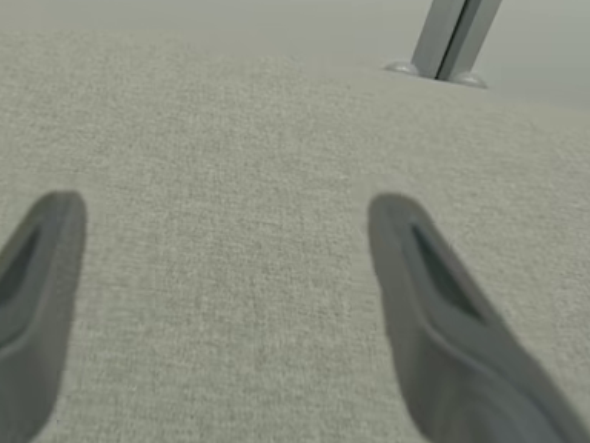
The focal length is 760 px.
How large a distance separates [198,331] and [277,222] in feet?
0.216

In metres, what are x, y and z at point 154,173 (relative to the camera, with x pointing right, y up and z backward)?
(-0.055, 0.020, -0.297)

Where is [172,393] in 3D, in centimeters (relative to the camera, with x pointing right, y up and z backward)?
(-3.4, -4.8, -21.7)

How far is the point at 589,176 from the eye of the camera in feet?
1.227

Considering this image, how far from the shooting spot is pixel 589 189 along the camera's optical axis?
1.189 ft

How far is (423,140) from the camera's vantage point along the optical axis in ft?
1.213

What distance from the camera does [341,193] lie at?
0.312m

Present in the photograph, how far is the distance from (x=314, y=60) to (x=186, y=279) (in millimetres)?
216

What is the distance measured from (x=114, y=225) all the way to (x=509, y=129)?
230 millimetres

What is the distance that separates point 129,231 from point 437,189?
0.137 metres

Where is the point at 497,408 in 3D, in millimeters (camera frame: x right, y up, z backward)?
(19, -17, -74)

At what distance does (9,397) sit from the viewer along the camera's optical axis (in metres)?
0.079

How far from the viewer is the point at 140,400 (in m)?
0.212

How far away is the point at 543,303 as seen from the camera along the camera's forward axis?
0.284 meters

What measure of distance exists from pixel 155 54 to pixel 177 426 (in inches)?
9.76

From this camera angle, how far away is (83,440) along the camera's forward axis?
0.651 ft

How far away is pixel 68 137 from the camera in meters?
0.303
